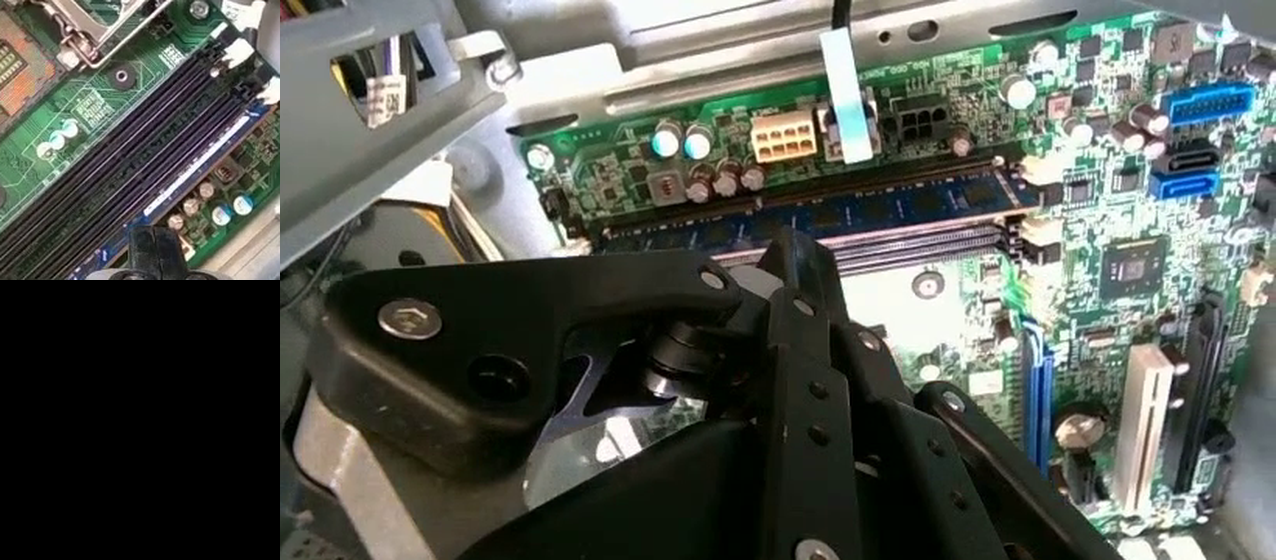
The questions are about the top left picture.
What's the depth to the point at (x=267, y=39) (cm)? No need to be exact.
23 cm.

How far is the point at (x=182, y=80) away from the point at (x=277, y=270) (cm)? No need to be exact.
10 cm.

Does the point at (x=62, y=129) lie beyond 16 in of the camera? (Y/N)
N.

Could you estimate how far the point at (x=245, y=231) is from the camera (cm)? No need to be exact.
23 cm.

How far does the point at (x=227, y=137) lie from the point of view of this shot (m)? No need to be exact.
0.19 m.

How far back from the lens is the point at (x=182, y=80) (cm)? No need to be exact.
21 cm.

